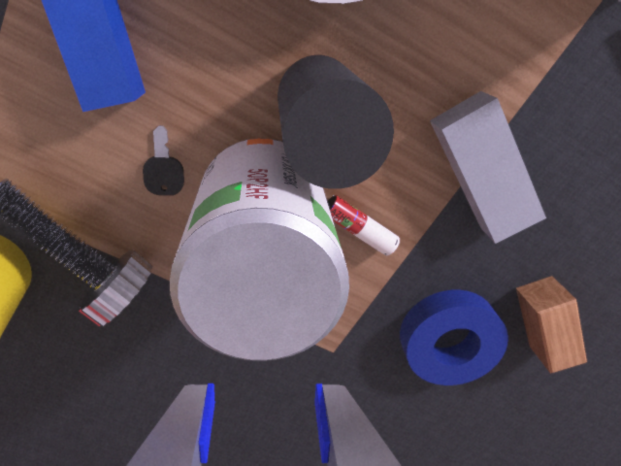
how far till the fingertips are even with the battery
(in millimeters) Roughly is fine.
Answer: 168 mm
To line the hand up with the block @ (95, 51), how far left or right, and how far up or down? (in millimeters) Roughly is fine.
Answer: left 83 mm, then up 67 mm
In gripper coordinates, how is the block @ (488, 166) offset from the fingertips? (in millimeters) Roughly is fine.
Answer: right 123 mm, then up 8 mm, then forward 161 mm
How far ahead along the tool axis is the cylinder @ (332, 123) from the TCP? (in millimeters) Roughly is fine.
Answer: 93 mm
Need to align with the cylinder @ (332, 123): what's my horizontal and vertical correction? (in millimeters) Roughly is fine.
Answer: right 26 mm, then up 47 mm
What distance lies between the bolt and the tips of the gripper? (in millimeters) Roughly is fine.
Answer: 192 mm
